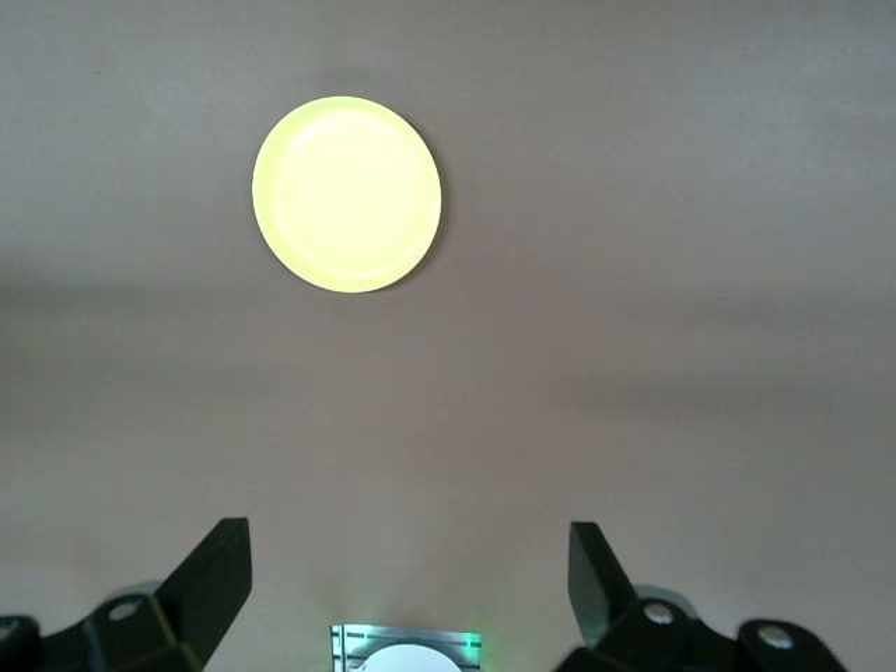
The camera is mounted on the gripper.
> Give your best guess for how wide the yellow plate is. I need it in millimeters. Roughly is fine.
185
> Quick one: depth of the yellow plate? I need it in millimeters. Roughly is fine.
537
